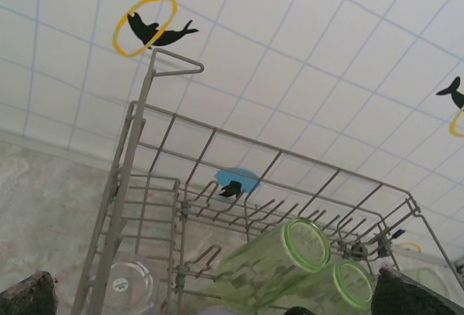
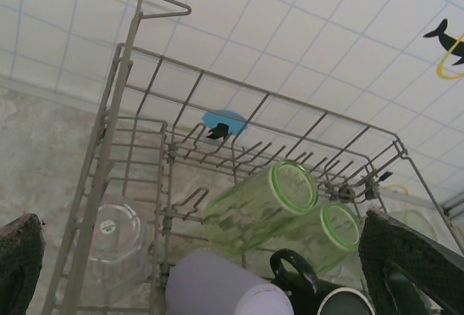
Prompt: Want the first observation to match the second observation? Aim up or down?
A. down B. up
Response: A. down

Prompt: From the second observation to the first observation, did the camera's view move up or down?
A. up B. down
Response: A. up

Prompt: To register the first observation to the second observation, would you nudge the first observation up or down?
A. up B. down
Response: A. up

